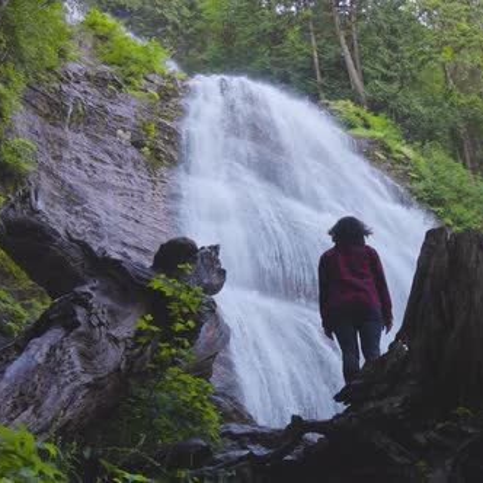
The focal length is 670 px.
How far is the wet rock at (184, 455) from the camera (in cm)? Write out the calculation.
Endpoints: (161, 459), (212, 449)
Actual size ≈ 30.8 cm
Size in pixels = √((212 − 161)² + (459 − 449)²) = 52 px
Distance from the camera = focal length × actual size / size in pixels = 670 × 30.8 / 52 = 396.8 cm
